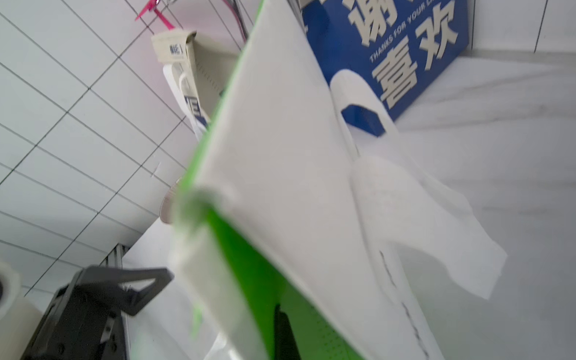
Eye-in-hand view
The spot at (467, 311) — depth?
=> 24.2 centimetres.
Depth estimate for the spot at (348, 21), please.
=> 30.3 centimetres.
How much distance separates the camera from the spot at (471, 106)?
=> 36.0 centimetres.
What depth does the camera see the spot at (517, 337) at?
=> 21.9 centimetres.
What's the z-distance of the spot at (110, 127) from the camera?
=> 51.4 centimetres.
Kindly provide the distance between the spot at (348, 21) and the spot at (144, 214).
=> 61.3 centimetres.
what depth is the spot at (144, 214) at
=> 62.6 centimetres.
Guess how far the spot at (521, 266) is from the lens.
=> 24.3 centimetres.
